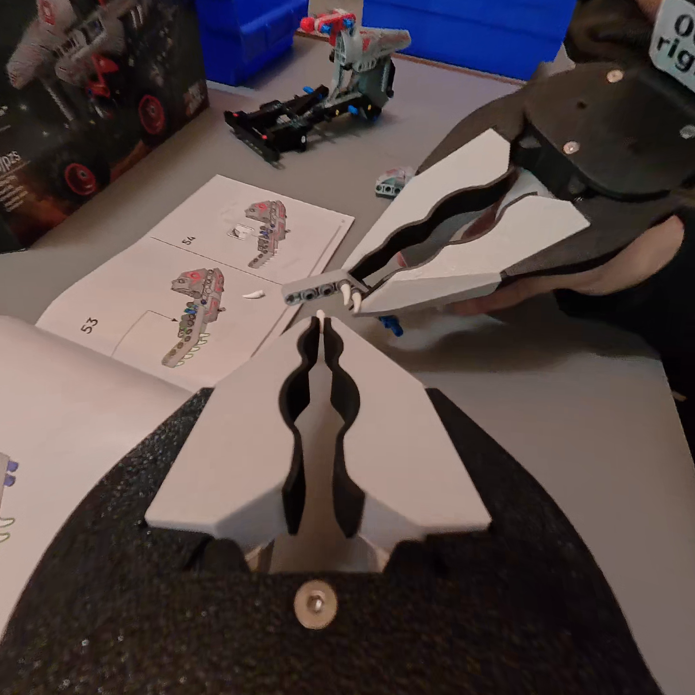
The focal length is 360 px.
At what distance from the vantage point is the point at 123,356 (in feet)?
0.603

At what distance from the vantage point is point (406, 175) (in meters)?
0.322

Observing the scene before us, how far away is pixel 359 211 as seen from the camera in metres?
0.306

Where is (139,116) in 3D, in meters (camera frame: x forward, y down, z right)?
(0.287, -0.190, -0.175)

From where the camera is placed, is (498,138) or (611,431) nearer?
(498,138)

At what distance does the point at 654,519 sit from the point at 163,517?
0.226 metres

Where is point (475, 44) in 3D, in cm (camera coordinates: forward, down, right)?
(54.9, -43.4, 17.7)

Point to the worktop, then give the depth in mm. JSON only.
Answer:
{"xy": [538, 418], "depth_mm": 210}

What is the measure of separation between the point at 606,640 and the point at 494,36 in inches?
27.49

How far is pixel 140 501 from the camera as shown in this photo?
6.3 centimetres

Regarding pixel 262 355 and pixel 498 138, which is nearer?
pixel 262 355

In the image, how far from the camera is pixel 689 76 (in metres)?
0.160

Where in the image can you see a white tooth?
(321, 315)

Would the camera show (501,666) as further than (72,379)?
No

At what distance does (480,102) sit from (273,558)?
573 mm

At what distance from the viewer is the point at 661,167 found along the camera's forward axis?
0.511 feet

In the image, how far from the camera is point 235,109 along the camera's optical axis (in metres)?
0.387

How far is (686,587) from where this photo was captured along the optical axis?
16.8 cm

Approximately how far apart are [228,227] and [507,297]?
0.200 metres
